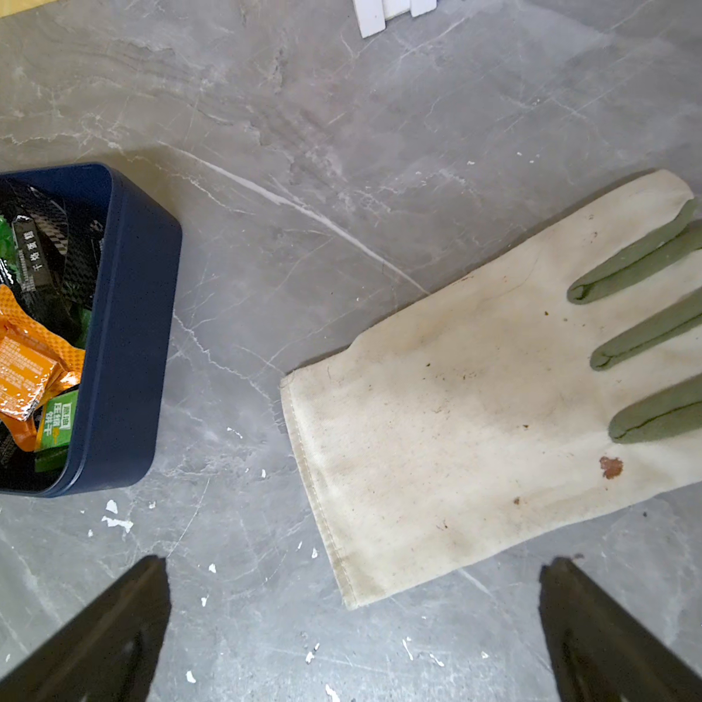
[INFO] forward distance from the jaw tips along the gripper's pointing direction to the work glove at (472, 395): 5 inches
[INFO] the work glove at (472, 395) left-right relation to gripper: right
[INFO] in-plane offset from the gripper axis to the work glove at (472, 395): right by 3 inches; down by 1 inch
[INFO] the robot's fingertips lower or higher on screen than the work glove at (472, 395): lower
